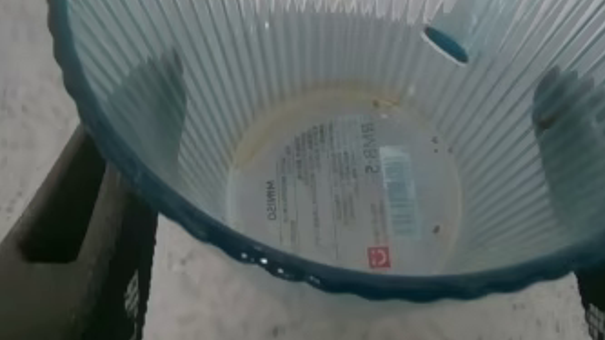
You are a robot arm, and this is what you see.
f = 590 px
depth to point <48, 268> (centimeters)	8
point <82, 204> depth (centimeters)	9
distance point <48, 268> to point <24, 135> (centimeters)	28
farther one between point <69, 282> and point <224, 326>	point <224, 326>
3D distance between point <224, 326> and point <82, 204> (centimeters)	23
point <28, 253> ↔ point <35, 157> distance (centimeters)	27
